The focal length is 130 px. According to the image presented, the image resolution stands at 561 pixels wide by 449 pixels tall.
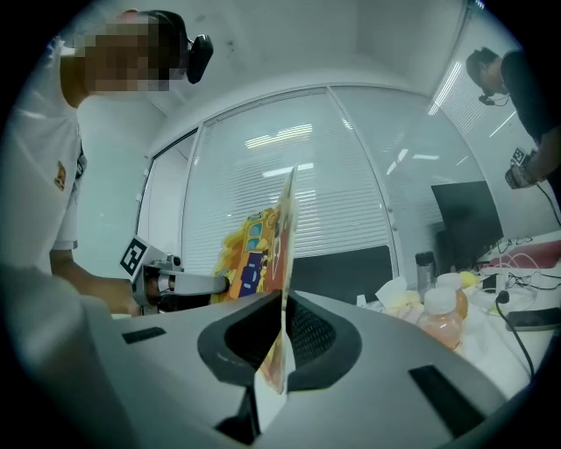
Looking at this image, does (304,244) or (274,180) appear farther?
(274,180)

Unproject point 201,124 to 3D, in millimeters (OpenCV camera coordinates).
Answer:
(-842, -1046, 1051)

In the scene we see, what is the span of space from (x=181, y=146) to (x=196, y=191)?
3.271 ft

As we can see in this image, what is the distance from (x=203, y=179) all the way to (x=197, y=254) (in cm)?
53.8

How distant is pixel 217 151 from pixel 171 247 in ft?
4.099

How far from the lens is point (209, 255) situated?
2.328ft

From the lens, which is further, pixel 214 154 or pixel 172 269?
pixel 214 154

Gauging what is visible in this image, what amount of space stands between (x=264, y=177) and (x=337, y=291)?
708 mm

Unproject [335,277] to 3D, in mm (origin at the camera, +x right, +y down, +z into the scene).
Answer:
(230, 230, 530)

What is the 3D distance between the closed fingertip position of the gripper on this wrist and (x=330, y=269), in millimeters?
506

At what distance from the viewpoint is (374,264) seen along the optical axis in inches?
19.73

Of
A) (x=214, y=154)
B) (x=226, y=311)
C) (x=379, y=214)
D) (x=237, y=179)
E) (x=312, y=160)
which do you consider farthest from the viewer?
(x=214, y=154)

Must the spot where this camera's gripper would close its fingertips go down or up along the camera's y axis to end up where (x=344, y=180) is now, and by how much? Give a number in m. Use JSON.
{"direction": "up", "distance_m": 0.290}

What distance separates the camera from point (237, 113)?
3.299 ft

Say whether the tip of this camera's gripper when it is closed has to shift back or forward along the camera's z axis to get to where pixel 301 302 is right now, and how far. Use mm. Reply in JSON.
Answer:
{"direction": "back", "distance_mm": 21}

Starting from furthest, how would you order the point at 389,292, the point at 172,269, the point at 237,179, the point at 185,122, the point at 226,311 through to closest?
the point at 185,122 > the point at 237,179 > the point at 389,292 > the point at 172,269 > the point at 226,311

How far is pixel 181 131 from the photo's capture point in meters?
1.119

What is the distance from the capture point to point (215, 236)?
0.730 meters

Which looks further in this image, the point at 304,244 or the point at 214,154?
the point at 214,154

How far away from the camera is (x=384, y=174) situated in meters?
0.606

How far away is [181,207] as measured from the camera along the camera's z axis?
830 millimetres

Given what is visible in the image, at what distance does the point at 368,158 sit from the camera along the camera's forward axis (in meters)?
0.641

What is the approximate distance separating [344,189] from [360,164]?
8.02 inches

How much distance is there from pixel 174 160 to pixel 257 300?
7.384ft

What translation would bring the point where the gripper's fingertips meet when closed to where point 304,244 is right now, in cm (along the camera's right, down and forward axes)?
(11.3, 4.0, 51.2)

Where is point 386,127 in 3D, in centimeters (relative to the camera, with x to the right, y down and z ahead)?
(74.6, -69.8, 67.5)

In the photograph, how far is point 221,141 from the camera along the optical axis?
0.929 m
